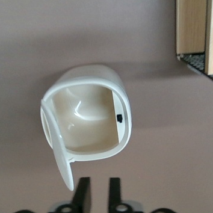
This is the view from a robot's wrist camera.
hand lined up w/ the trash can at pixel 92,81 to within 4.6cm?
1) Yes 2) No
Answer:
2)
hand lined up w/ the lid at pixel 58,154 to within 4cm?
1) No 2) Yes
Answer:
1)
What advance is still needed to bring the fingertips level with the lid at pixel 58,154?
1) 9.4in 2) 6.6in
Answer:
2)
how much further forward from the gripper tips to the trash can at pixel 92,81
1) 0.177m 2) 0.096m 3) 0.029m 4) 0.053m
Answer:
1)
